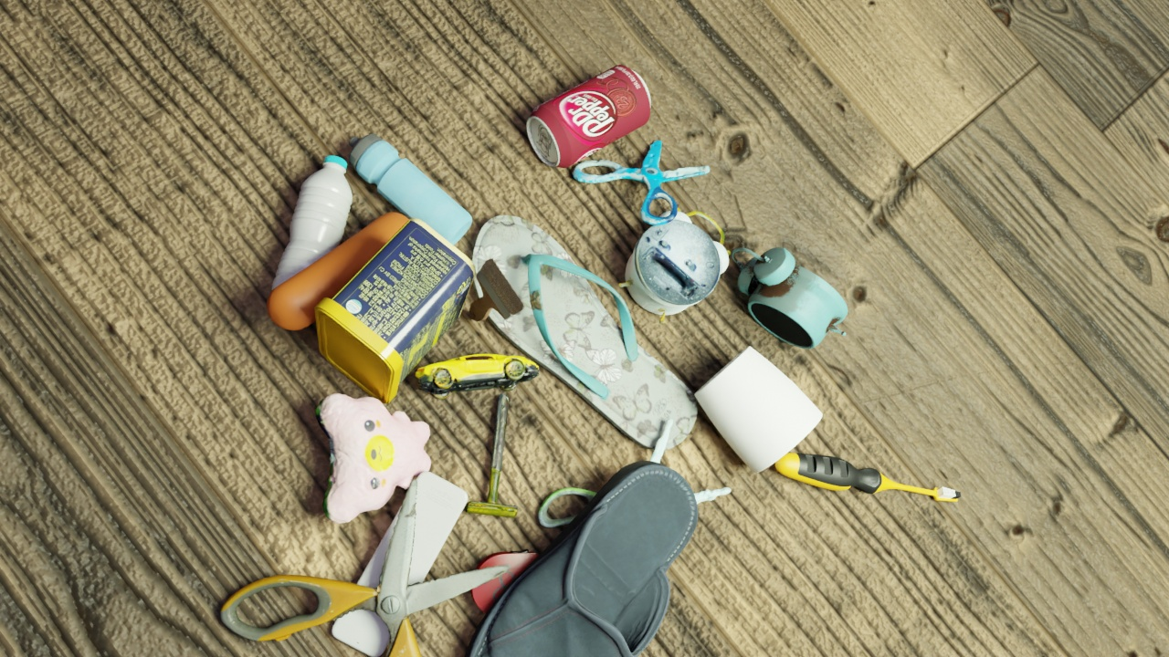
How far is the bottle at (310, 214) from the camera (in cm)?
72.4
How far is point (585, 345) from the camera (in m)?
0.724
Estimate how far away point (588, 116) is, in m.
0.775
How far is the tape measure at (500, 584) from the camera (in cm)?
69.2
